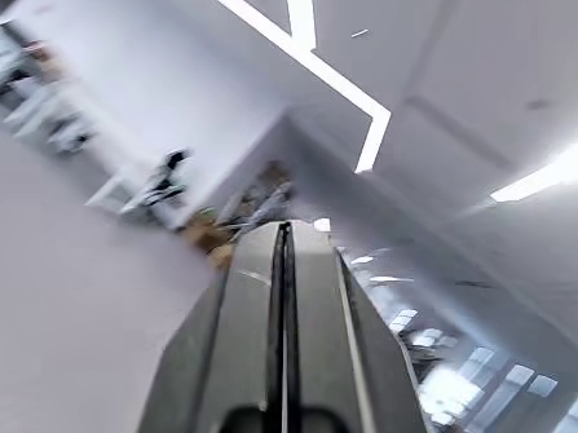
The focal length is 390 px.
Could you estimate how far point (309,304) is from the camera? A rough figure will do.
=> That's 3 inches.
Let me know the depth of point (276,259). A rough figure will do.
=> Around 3 inches.
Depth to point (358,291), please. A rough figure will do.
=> Depth: 3 inches.
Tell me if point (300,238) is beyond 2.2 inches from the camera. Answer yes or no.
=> Yes
